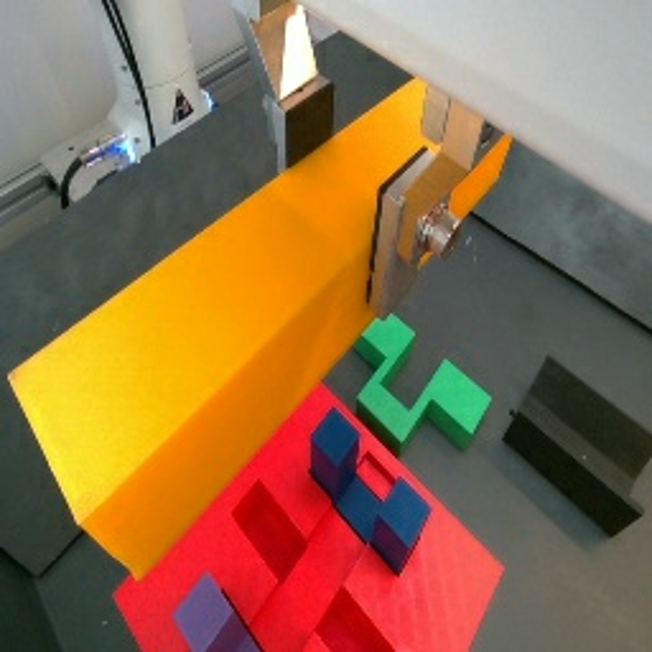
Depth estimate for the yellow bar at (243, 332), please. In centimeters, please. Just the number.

11.2

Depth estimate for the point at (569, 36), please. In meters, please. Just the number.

0.051

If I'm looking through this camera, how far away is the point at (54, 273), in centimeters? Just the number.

37.6

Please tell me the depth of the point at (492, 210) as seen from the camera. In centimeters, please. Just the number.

60.5

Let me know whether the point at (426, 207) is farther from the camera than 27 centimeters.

Nope.

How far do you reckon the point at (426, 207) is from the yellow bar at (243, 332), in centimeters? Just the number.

5.9

